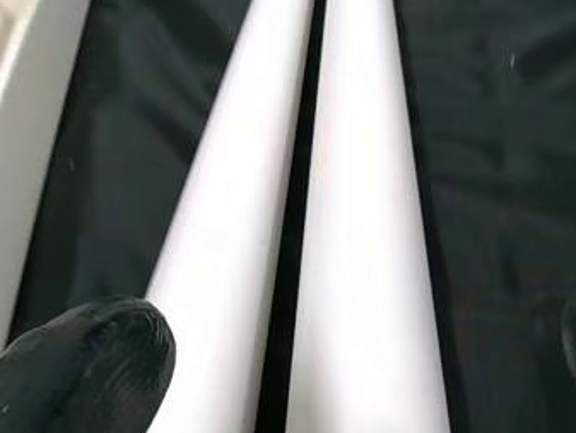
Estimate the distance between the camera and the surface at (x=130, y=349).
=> approx. 86 millimetres
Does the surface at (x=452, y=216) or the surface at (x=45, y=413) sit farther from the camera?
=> the surface at (x=452, y=216)
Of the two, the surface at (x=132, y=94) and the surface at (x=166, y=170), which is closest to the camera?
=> the surface at (x=166, y=170)
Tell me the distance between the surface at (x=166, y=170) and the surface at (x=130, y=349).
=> approx. 179 millimetres
